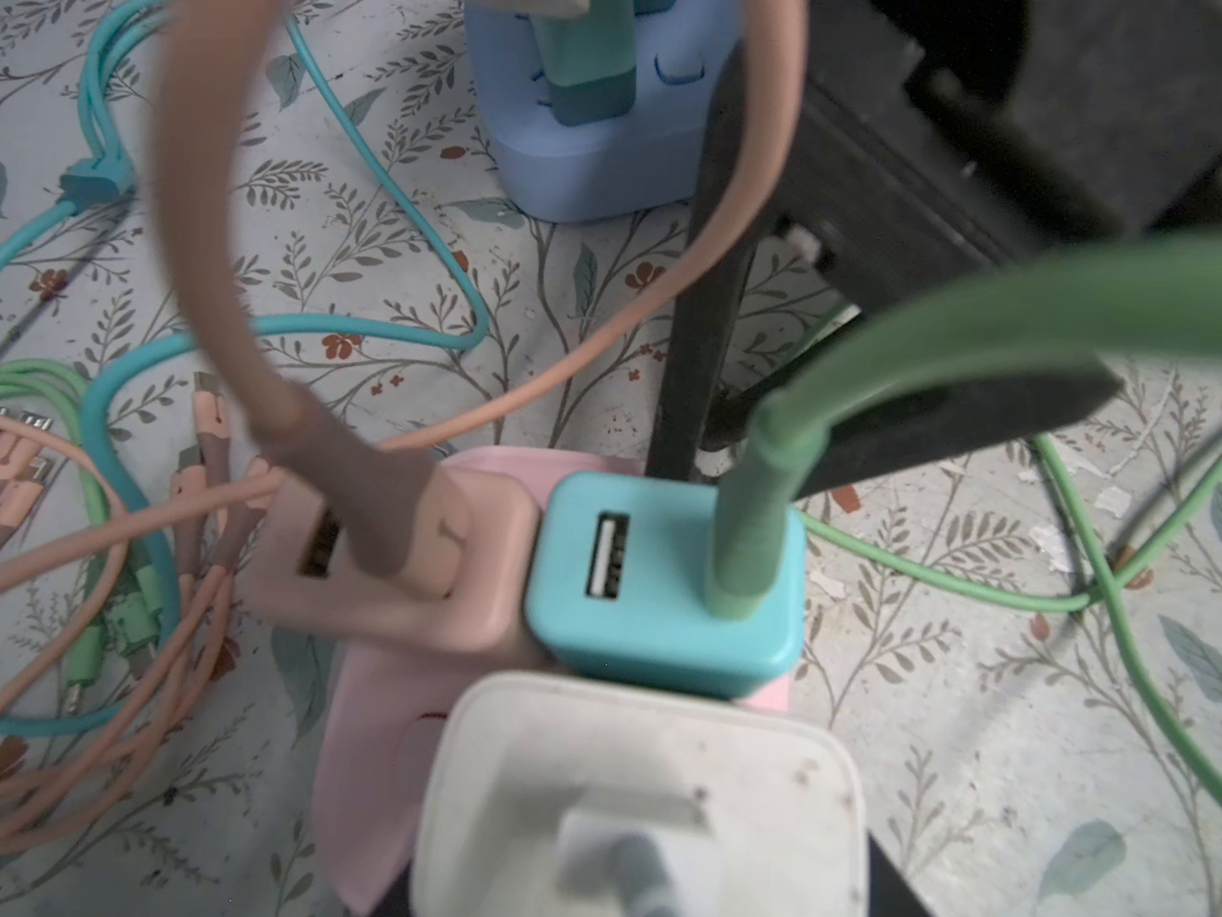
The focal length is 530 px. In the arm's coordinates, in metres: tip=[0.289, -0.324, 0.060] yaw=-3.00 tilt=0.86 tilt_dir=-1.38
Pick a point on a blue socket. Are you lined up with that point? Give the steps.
Blue socket: pixel (591, 164)
Going straight down, the gripper lands at: (649, 757)
Error right in the image ~ -0.017 m
Error up in the image ~ 0.163 m
Image right, in the arm's axes = (cos(yaw), sin(yaw)) = (cos(-3.00), sin(-3.00)) = (-0.990, -0.141)
Image up, in the arm's axes = (-sin(yaw), cos(yaw)) = (0.141, -0.990)
Move = error right * image right + error up * image up = -0.017 * (-0.990, -0.141) + 0.163 * (0.141, -0.990) = (0.040, -0.159) m
New position = tip + move = (0.289, -0.324) + (0.040, -0.159) = (0.329, -0.483) m
Length of the move = sqrt(0.040**2 + (-0.159)**2) = 0.164 m
Lined up (within 0.02 m)? 0.164 >= 0.02, so no
